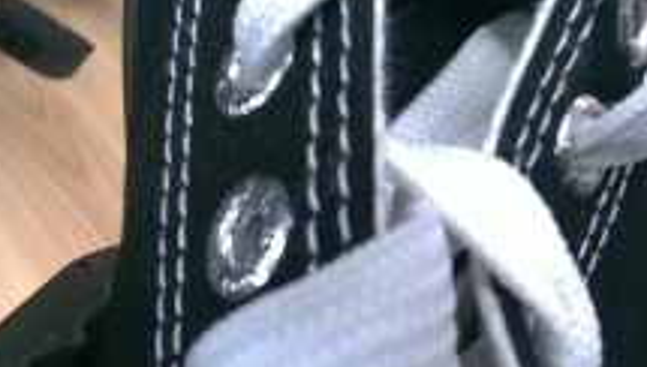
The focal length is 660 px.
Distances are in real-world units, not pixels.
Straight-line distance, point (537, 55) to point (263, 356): 3.4 centimetres.
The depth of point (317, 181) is 5.2 centimetres.
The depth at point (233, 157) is 5.6 centimetres.
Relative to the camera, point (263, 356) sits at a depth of 5.2 centimetres.
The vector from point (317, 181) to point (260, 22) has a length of 1.4 centimetres.
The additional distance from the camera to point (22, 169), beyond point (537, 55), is 27.8 centimetres.
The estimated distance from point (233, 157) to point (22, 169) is 31.1 centimetres.
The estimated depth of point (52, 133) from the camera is 33.9 centimetres.
